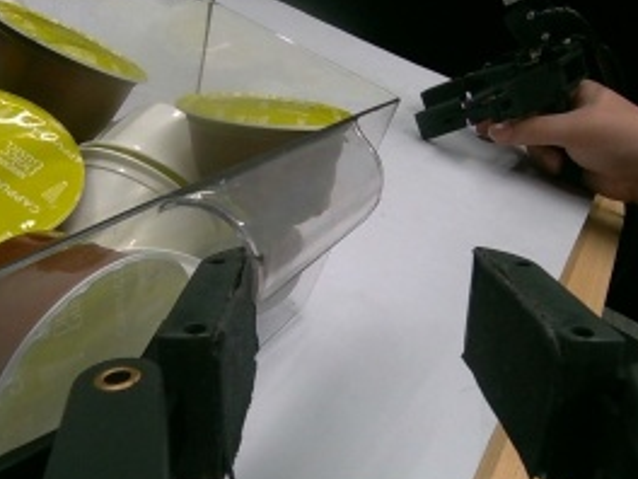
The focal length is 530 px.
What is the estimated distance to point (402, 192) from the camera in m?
0.359

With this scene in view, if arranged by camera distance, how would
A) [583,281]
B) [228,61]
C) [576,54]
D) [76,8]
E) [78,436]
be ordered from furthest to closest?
[576,54], [583,281], [228,61], [76,8], [78,436]

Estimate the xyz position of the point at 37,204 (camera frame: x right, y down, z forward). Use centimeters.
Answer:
(-6.4, -0.8, 11.9)

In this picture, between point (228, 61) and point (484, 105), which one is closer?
point (228, 61)

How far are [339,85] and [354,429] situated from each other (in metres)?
0.125

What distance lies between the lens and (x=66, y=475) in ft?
0.168

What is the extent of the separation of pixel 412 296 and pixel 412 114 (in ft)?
0.910

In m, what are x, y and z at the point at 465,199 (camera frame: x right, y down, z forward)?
(0.105, -0.028, 0.380)

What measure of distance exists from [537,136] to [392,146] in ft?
0.378

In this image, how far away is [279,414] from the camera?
18.4 centimetres

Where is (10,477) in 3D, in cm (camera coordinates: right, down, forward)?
(-3.6, 2.8, 6.0)

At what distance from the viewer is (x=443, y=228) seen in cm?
33.4

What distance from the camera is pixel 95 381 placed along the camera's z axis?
66 millimetres

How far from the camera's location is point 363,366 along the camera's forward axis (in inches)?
8.49

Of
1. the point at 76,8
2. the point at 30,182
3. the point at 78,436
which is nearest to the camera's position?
the point at 78,436

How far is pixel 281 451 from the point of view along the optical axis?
0.172m

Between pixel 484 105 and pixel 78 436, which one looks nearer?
pixel 78 436

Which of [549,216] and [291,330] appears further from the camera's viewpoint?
[549,216]

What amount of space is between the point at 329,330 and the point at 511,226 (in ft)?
0.645

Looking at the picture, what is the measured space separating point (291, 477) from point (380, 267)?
135 millimetres

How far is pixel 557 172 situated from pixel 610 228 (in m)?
0.067

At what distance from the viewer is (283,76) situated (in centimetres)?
19.9

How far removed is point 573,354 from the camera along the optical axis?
7.1 centimetres
